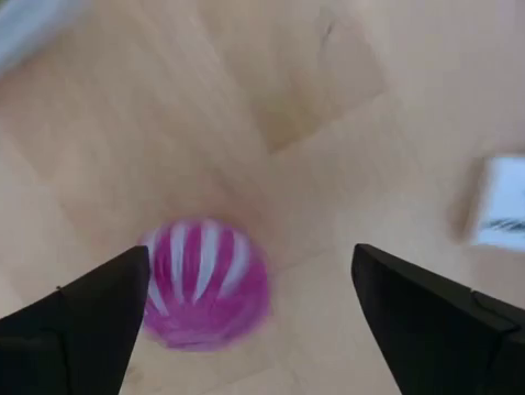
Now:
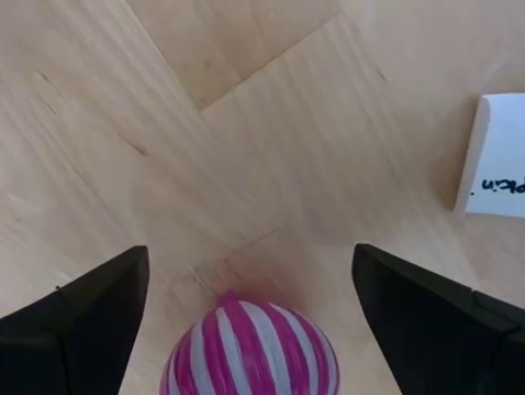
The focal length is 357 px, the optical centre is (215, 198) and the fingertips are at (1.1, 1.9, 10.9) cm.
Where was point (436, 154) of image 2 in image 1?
[450, 200]
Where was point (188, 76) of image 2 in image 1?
[267, 126]
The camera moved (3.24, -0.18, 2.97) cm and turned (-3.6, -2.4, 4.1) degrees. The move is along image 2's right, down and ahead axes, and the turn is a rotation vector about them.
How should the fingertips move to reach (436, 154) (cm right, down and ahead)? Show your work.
Same point in image 1: (450, 200)
Lens distortion: small
Without the rotation = (450, 200) rotated by (3.6, 2.4, -4.1) degrees = (472, 159)
Shift in x = 472 - 436 = 36 px
Pixels from centre = 472 - 215 = 257 px
Depth = (focal length * move right - pixels from centre * move ahead) / shift = (357 * 3.24 - 257 * 2.97) / 36 = (1156.68 - 763.29) / 36 = 393.39 / 36 = 10.9 cm
Right of the camera = (x - centre x) * depth / focal length = (436 - 215) * 10.9 / 357 = 6.7 cm
Down from the camera = (y - centre y) * depth / focal length = (154 - 198) * 10.9 / 357 = -1.3 cm
From the fingertips = (right, down, depth) - fingertips = (6.7, -1.3, 10.9) - (1.1, 1.9, 10.9) = (5.6, -3.2, 0.0) cm
Between the fingers? no
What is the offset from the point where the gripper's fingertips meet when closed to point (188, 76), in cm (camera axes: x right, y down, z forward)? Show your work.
Same point in image 1: (267, 126)
Lens distortion: small
Without the rotation = (267, 126) rotated by (3.6, 2.4, -4.1) degrees = (277, 98)
Shift in x = 277 - 188 = 89 px
Pixels from centre = 277 - 215 = 62 px
Depth = (focal length * move right - pixels from centre * move ahead) / shift = (357 * 3.24 - 62 * 2.97) / 89 = (1156.68 - 184.14) / 89 = 972.54 / 89 = 10.9 cm
Right of the camera = (x - centre x) * depth / focal length = (188 - 215) * 10.9 / 357 = -0.8 cm
Down from the camera = (y - centre y) * depth / focal length = (76 - 198) * 10.9 / 357 = -3.7 cm
From the fingertips = (right, down, depth) - fingertips = (-0.8, -3.7, 10.9) - (1.1, 1.9, 10.9) = (-1.9, -5.6, 0.0) cm
Between the fingers? no
